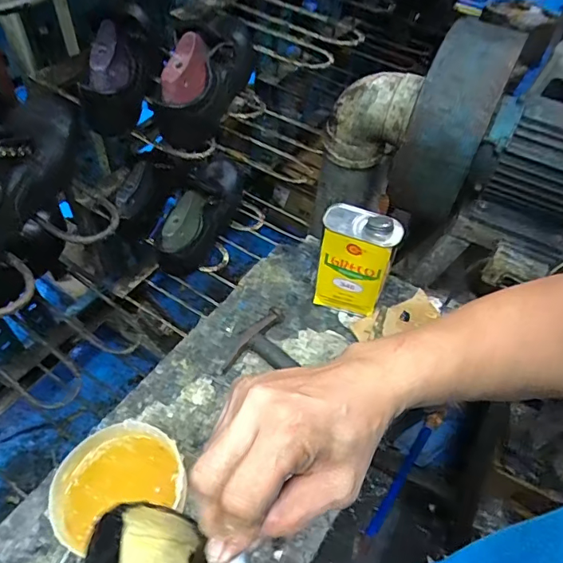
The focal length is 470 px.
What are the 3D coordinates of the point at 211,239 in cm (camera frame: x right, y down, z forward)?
(-12.4, -7.4, 84.4)

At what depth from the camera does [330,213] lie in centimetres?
69.5

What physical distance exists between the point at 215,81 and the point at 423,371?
53.2 cm

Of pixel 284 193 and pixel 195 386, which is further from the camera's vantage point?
pixel 284 193

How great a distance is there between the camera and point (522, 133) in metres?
0.661

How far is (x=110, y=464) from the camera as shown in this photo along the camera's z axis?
60.4 cm

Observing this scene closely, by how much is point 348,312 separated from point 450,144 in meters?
0.303

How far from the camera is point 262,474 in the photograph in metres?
0.248

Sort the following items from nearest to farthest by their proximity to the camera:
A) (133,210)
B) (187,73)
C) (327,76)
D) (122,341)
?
(187,73) → (133,210) → (327,76) → (122,341)

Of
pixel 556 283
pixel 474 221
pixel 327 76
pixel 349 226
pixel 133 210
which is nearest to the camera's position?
pixel 556 283

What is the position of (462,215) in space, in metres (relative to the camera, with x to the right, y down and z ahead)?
(0.293, -0.106, 0.766)

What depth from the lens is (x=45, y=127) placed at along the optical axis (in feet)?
1.879

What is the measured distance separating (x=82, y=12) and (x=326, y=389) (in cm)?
80.0

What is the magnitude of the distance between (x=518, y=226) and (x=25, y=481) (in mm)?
1364

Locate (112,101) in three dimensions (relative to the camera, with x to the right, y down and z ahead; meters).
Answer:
(-0.234, -0.249, 0.657)

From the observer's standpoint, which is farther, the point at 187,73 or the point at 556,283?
the point at 187,73

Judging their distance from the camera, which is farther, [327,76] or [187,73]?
[327,76]

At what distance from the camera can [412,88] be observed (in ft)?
2.393

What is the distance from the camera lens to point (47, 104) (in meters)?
0.619

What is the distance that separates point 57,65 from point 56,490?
0.641 m

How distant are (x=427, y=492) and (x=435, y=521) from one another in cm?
10.2

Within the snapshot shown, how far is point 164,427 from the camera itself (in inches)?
26.73

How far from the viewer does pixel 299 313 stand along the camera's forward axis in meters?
0.802
